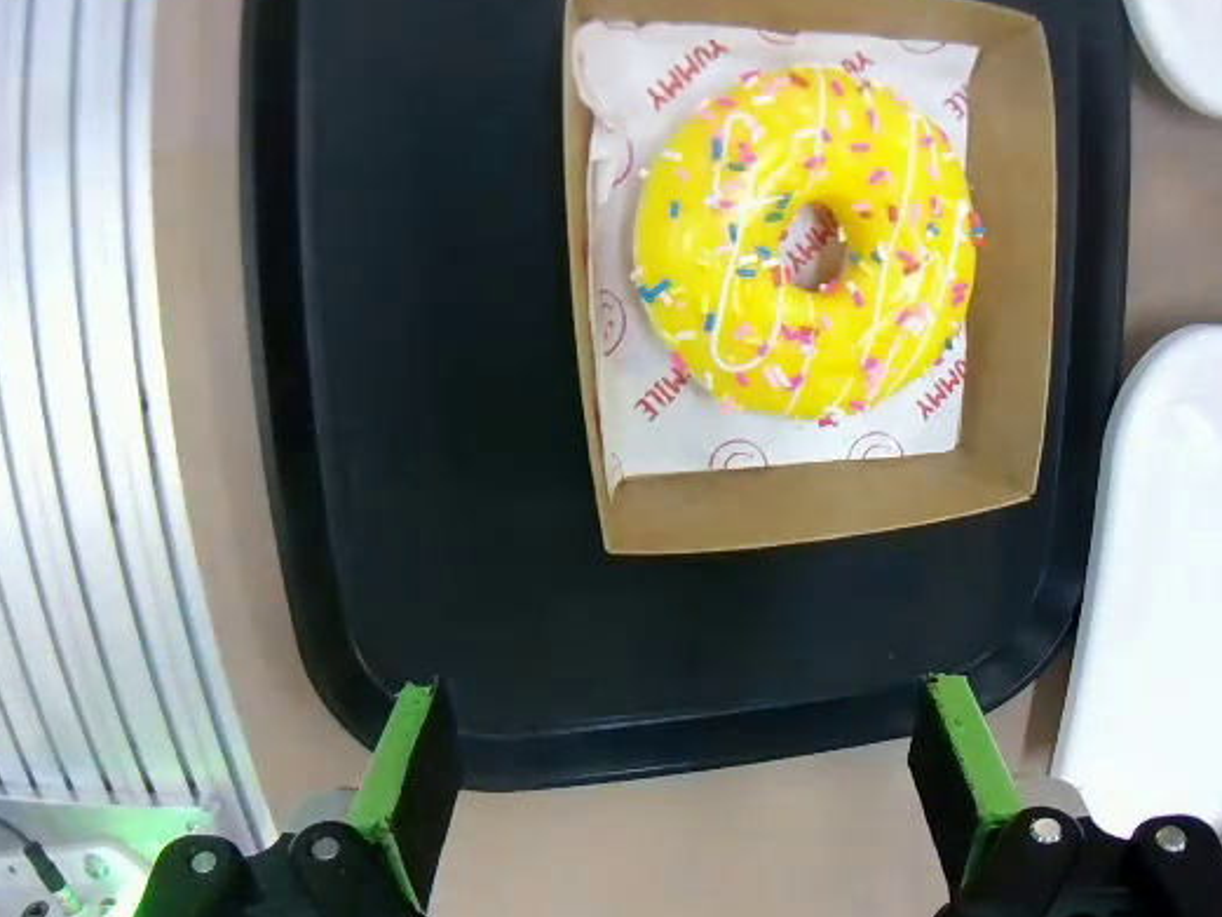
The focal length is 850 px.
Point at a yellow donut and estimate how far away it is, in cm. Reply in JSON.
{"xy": [793, 139], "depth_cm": 19.5}
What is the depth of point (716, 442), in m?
0.250
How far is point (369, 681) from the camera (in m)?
0.241
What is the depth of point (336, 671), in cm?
23.1
